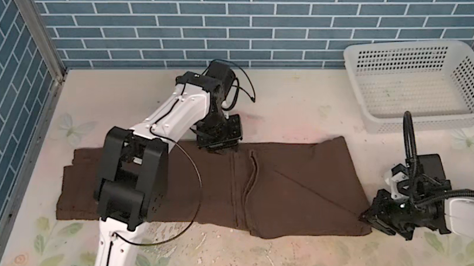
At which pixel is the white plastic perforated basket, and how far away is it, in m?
(399, 86), 1.199 m
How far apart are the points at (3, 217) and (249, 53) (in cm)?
73.7
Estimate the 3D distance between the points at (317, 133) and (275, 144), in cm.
11.9
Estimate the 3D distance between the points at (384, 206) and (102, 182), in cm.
53.6
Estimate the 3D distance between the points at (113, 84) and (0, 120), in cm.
31.1
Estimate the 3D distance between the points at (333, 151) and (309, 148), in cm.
5.6
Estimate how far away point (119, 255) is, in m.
0.632
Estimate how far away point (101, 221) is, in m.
0.637
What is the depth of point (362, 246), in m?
0.909
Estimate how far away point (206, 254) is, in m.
0.894
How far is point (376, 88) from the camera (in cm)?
119.3
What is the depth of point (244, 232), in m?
0.917
